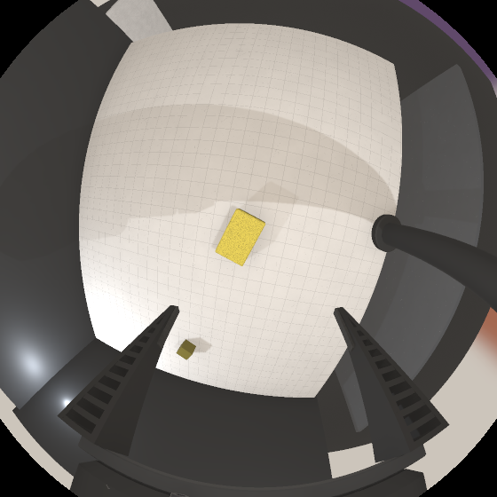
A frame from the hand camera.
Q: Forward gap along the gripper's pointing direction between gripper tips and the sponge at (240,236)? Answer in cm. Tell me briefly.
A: 26.8 cm or so.
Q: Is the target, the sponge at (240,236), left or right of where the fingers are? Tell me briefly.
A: Going by the photo, left.
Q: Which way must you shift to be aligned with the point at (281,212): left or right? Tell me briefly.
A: Right for the point at (281,212).
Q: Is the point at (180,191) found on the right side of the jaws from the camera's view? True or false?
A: false
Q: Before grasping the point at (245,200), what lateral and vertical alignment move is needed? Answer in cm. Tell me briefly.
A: Shift 2.5 cm to the left and 1.2 cm up.
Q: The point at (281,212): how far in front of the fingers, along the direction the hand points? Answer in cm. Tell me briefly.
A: 31.0 cm from the fingertips.
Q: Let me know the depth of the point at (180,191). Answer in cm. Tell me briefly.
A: I'd say 39.0 cm.
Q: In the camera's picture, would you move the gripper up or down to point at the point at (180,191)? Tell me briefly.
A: That's a move up.
